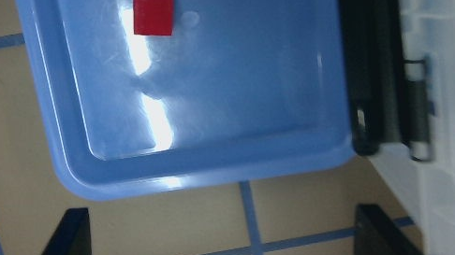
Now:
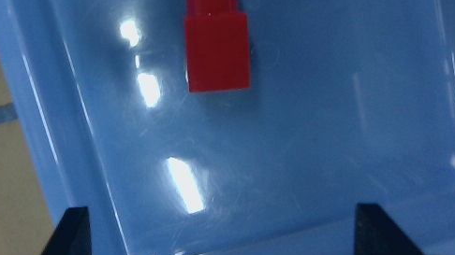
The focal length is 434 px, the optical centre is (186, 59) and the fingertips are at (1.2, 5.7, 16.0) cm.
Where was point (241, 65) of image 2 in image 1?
[167, 22]
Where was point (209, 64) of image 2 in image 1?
[146, 18]
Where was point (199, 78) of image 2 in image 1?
[140, 26]
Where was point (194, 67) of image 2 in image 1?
[137, 19]
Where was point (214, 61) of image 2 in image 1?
[150, 16]
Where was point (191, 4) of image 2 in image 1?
out of view
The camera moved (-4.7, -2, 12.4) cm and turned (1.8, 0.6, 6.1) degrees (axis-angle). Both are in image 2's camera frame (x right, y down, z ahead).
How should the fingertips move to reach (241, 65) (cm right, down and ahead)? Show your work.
Same point in image 1: (167, 22)
Lens distortion: small
With the camera's turn undone = (167, 22) rotated by (-1.8, -0.6, -6.1) degrees = (159, 38)
Disparity in x = 159 − 241 = -82 px
Pixels from centre = 159 − 186 = -27 px
Depth = (focal length × move right − pixels from centre × move ahead) / disparity = (434 × (-4.7) − (-27) × 12.4) / (-82) = (-2039.8 − (-334.8)) / (-82) = -1705 / (-82) = 20.8 cm
Right of the camera = (x − centre x) × depth / focal length = (241 − 186) × 20.8 / 434 = 2.6 cm
Down from the camera = (y − centre y) × depth / focal length = (65 − 59) × 20.8 / 434 = 0.3 cm
Offset = (right, down, depth) − fingertips = (2.6, 0.3, 20.8) − (1.2, 5.7, 16.0) = (1.4, -5.4, 4.8) cm
Between the fingers? no
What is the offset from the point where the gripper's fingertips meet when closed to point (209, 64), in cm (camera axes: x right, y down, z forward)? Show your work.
Same point in image 1: (146, 18)
Lens distortion: small
With the camera's turn undone = (146, 18) rotated by (-1.8, -0.6, -6.1) degrees = (138, 36)
Disparity in x = 138 − 209 = -71 px
Pixels from centre = 138 − 186 = -48 px
Depth = (focal length × move right − pixels from centre × move ahead) / disparity = (434 × (-4.7) − (-48) × 12.4) / (-71) = (-2039.8 − (-595.2)) / (-71) = -1444.6 / (-71) = 20.3 cm
Right of the camera = (x − centre x) × depth / focal length = (209 − 186) × 20.3 / 434 = 1.1 cm
Down from the camera = (y − centre y) × depth / focal length = (64 − 59) × 20.3 / 434 = 0.2 cm
Offset = (right, down, depth) − fingertips = (1.1, 0.2, 20.3) − (1.2, 5.7, 16.0) = (-0.1, -5.5, 4.3) cm
Between the fingers? no
